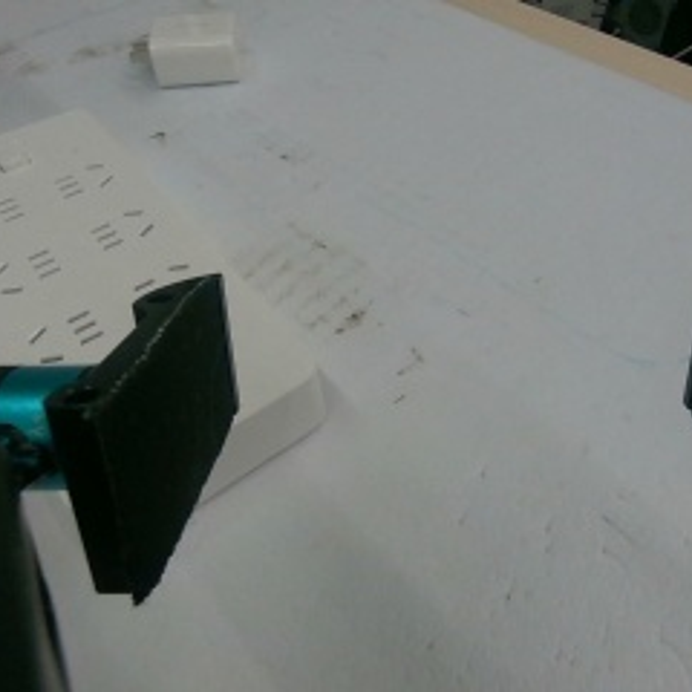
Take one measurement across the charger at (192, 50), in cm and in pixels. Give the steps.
Real span: about 5.2 cm
Edges: (148, 54), (237, 46)
Span in the image = sqrt((237 - 148)^2 + (54 - 46)^2) = 89 px
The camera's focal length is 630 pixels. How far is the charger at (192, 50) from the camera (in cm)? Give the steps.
Depth = focal length * real span / span in the image = 630 * 5.2 / 89 = 36.8 cm
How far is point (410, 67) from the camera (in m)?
0.401
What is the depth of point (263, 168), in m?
0.330
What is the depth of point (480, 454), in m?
0.223
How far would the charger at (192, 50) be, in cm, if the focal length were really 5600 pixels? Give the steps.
Depth = focal length * real span / span in the image = 5600 * 5.2 / 89 = 327.2 cm
